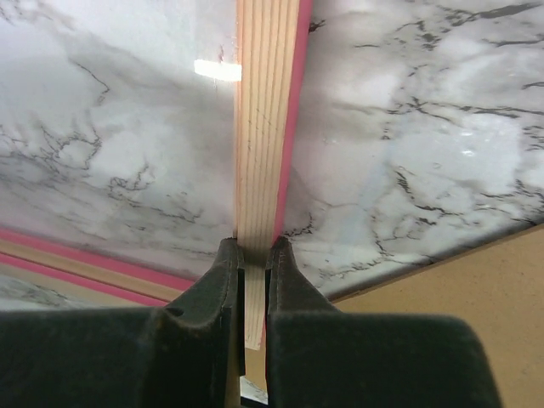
Is the camera more than 27 centimetres away from the spot at pixel (308, 256)? True or false?
Answer: false
Determine the distance from the spot at pixel (365, 364) to the spot at pixel (308, 256). Roughly is fine.
Answer: 13 centimetres
Order the spot at pixel (365, 364) and the spot at pixel (165, 186) by distance to the camera: which is closest?
Answer: the spot at pixel (365, 364)
